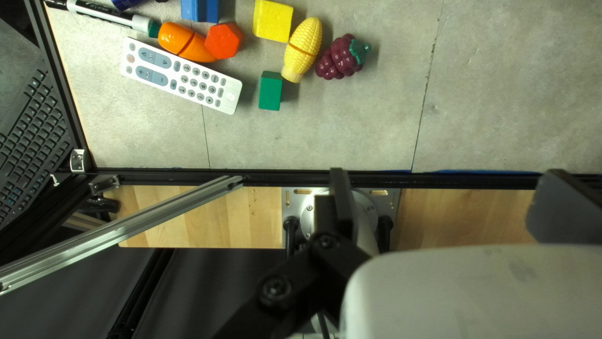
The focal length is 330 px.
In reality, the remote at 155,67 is 4.7 cm wide.
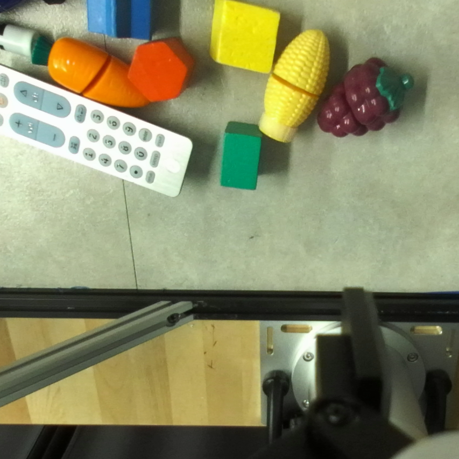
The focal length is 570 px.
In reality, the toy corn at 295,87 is 3.5 cm wide.
